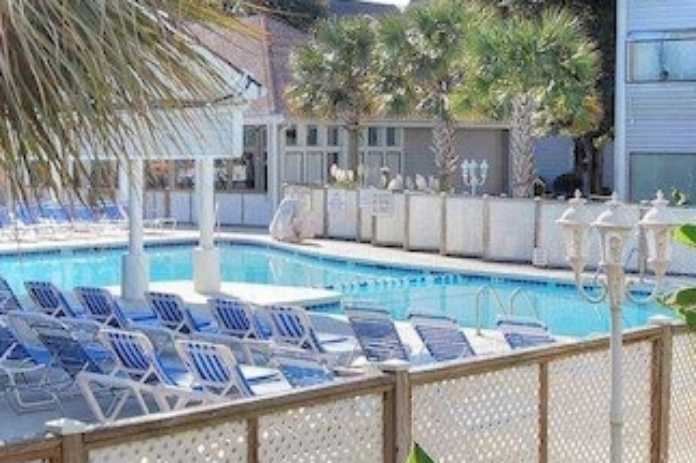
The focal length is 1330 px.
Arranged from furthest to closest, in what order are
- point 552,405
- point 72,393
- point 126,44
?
point 72,393, point 552,405, point 126,44

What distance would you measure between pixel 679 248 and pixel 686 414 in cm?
1753

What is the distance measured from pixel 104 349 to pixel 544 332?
4.36 meters

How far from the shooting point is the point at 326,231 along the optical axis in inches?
1286

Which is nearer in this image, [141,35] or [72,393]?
[141,35]

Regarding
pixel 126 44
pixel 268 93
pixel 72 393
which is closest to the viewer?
pixel 126 44

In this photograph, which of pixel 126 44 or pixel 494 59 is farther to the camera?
pixel 494 59

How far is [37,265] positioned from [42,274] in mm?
1826

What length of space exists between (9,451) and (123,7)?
1.64 metres

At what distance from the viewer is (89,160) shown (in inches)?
202

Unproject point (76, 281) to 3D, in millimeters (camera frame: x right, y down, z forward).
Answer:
(-5755, 1050, 28100)

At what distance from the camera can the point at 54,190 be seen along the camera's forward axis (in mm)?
5074

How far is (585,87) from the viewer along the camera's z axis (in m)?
33.1

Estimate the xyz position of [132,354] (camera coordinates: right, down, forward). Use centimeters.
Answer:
(-202, 115, 1245)

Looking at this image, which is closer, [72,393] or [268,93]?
[72,393]

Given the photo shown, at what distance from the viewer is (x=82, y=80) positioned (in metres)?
4.50

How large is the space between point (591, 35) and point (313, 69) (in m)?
8.80

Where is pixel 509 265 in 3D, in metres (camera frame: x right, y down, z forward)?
(3.24, 0.69, 26.88)

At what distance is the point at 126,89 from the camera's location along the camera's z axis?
4.62 meters

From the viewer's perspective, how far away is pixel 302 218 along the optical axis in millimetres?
32417

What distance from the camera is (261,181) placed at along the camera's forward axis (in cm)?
4086

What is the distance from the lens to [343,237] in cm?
3230

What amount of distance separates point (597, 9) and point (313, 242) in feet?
46.0
